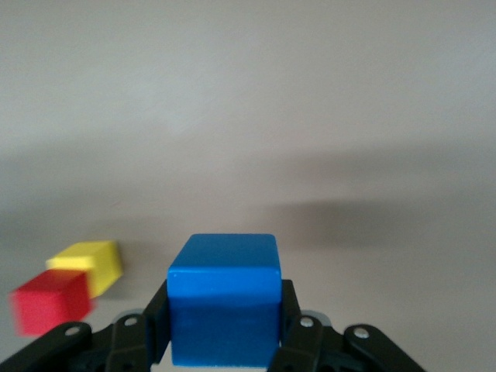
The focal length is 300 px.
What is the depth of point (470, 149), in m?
0.309
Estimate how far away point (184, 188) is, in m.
0.347
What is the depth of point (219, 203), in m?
0.347
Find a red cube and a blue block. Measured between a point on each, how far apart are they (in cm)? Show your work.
Red cube: pixel (54, 298), depth ~ 29.1 cm
Blue block: pixel (225, 283), depth ~ 13.0 cm
Difference across the image ~ 19.3 cm
Depth difference = 29.1 - 13.0 = 16.1 cm
Total distance = sqrt(difference across the image**2 + depth difference**2) = sqrt(19.3**2 + 16.1**2) = 25.1 cm
